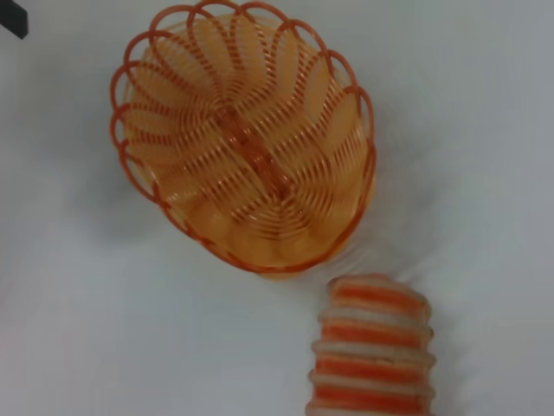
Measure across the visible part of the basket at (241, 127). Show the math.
Real size ≈ 13.3 cm
Opposite edges: (168, 217), (326, 48)
Size in pixels = √((326 - 168)² + (217 - 48)²) = 231 px
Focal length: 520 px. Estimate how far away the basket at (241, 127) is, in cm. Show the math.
Depth = focal length × real size / size in pixels = 520 × 13.3 / 231 = 29.9 cm
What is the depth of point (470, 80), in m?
0.33
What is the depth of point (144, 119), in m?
0.32
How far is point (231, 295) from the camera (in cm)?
30.6
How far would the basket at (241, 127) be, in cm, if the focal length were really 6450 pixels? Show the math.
Depth = focal length × real size / size in pixels = 6450 × 13.3 / 231 = 371.4 cm
